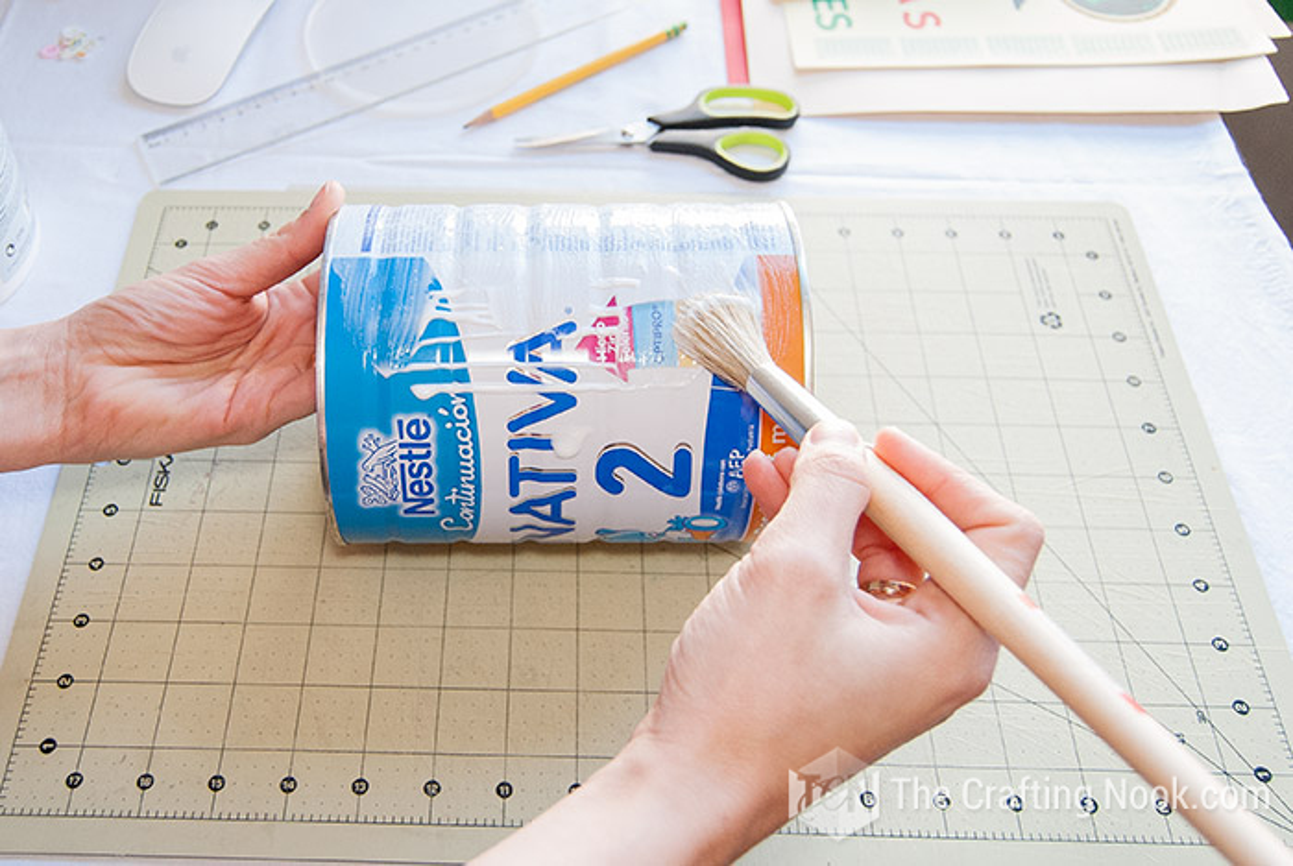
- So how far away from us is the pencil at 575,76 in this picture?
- 76.6 cm
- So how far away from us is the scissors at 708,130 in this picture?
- 74.8 cm
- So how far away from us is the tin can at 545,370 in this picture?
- 56.2 cm
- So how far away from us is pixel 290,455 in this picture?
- 66.1 cm
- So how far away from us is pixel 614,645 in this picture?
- 62.0 cm
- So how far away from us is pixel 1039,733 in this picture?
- 60.7 cm
